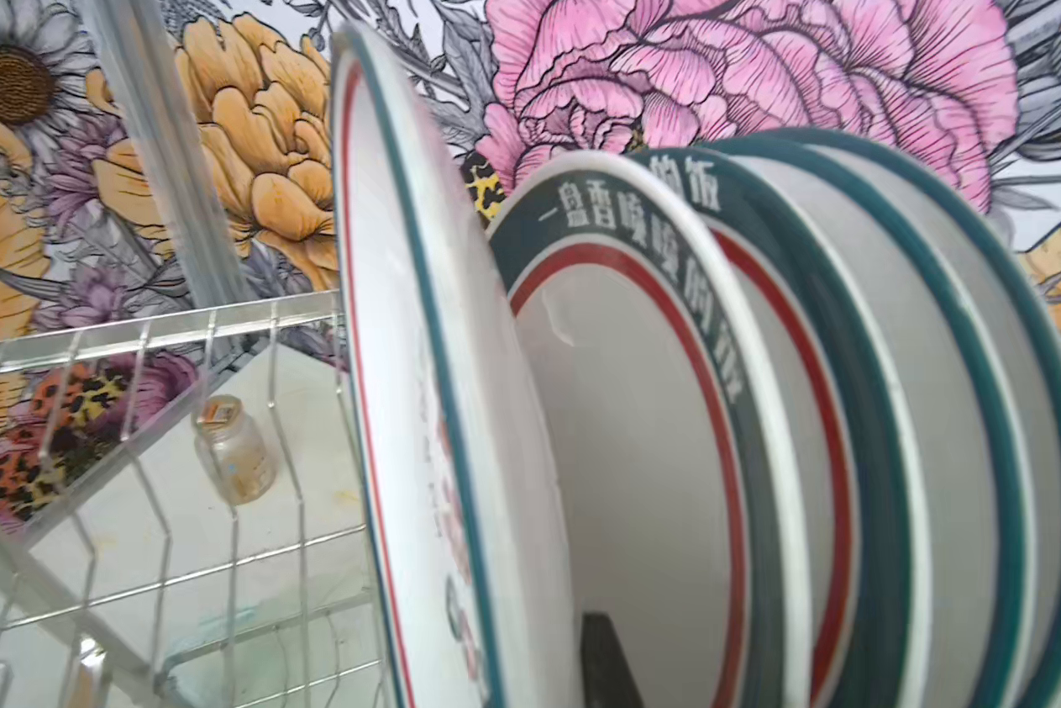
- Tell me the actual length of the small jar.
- 9.6 cm
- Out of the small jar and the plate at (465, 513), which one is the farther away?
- the small jar
